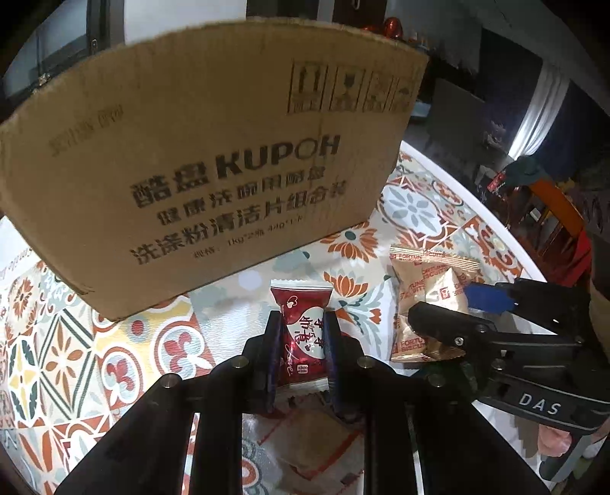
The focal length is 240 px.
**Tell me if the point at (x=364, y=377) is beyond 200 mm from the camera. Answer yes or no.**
No

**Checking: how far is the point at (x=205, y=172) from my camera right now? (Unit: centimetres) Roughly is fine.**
9 cm

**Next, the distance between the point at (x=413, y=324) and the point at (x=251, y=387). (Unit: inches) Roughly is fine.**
4 in

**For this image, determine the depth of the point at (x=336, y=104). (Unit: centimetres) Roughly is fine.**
9 cm

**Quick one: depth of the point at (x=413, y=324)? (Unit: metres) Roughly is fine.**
0.12 m

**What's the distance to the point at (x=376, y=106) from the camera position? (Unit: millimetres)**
102 mm

